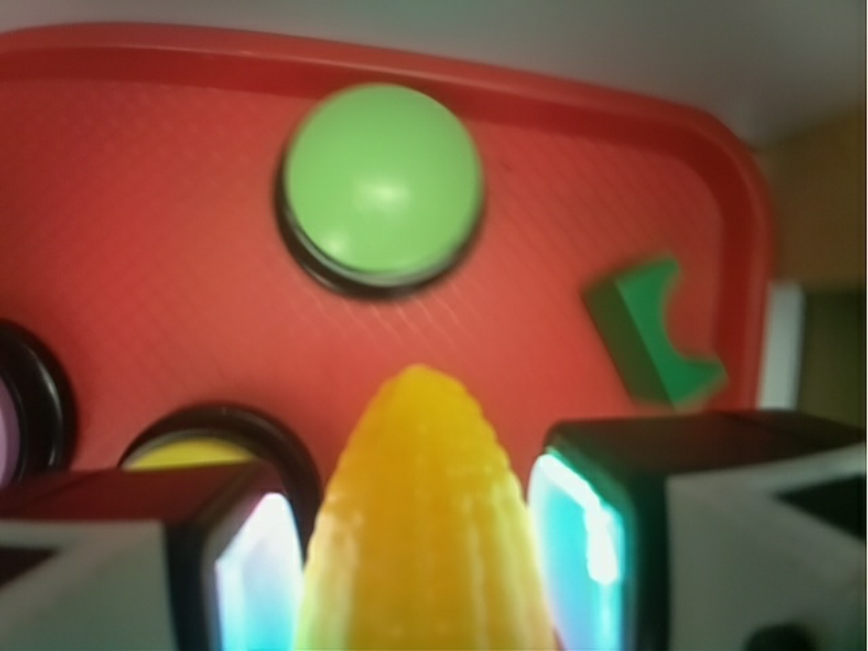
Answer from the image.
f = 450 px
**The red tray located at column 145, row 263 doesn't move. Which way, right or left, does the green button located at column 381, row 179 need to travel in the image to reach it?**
left

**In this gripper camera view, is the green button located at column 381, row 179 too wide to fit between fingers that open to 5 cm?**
yes

